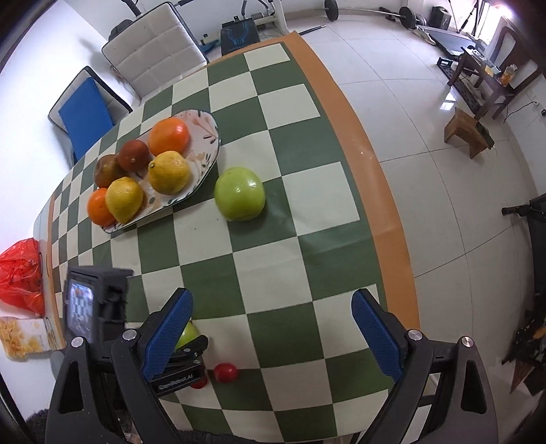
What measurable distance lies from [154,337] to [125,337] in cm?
1.4

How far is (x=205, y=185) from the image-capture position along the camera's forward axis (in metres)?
0.268

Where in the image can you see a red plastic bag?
(20, 277)

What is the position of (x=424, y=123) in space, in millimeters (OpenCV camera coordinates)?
(907, -646, 879)

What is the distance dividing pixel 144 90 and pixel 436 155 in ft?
5.233

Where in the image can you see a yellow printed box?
(20, 337)

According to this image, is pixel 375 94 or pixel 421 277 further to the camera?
pixel 375 94

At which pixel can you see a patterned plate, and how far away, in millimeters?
(204, 160), 263 millimeters

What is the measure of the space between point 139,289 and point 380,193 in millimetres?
359

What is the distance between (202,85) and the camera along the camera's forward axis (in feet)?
0.997

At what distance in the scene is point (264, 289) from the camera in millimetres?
233

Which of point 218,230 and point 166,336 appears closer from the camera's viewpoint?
point 166,336

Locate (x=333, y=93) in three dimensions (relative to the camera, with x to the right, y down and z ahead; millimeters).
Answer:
(91, -200, 248)

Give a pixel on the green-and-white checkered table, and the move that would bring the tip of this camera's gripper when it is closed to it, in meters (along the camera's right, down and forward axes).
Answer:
(273,259), offset (0.001, -0.006, 0.107)

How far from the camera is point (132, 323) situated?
266 millimetres

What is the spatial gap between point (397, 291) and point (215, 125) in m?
0.302

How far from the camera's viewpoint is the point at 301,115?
0.254m

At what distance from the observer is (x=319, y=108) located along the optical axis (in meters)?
0.250

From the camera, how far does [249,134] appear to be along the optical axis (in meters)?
0.266

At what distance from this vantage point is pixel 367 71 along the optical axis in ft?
3.261
